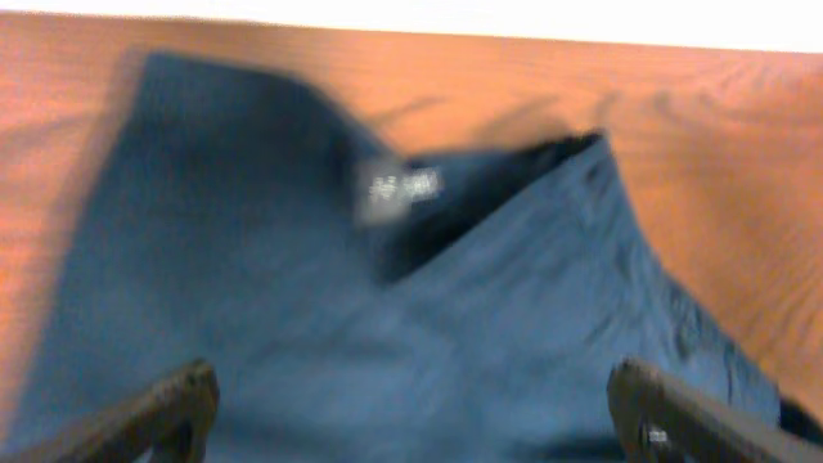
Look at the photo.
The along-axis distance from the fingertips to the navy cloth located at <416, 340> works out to 14.9 centimeters.
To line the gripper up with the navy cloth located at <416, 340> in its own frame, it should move 0.1 centimeters right and 11.6 centimeters down.
